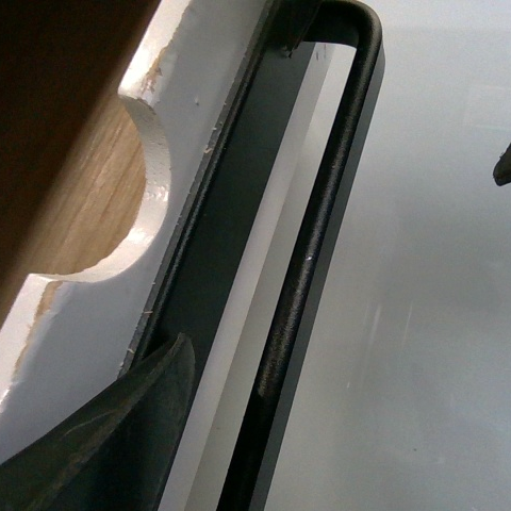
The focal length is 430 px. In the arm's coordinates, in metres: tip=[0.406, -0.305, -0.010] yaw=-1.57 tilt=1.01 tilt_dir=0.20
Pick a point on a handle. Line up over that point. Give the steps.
Handle: at (309, 245)
Where the gripper would land: (411, 420)
Offset right in the picture ≈ -0.007 m
Offset up in the picture ≈ 0.022 m
Picture right, in the arm's axes = (cos(yaw), sin(yaw)) = (cos(-1.57), sin(-1.57)) = (0.001, -1.000)
Picture up, in the arm's axes = (-sin(yaw), cos(yaw)) = (1.000, 0.001)
Move = offset right * picture right + offset up * picture up = -0.007 * (0.001, -1.000) + 0.022 * (1.000, 0.001) = (0.022, 0.007) m
Goal = tip + move = (0.406, -0.305) + (0.022, 0.007) = (0.428, -0.298) m
Distance to move = sqrt(0.022^2 + 0.007^2) = 0.023 m
Lined up before the move (within 0.02 m)? 0.023 >= 0.02, so no
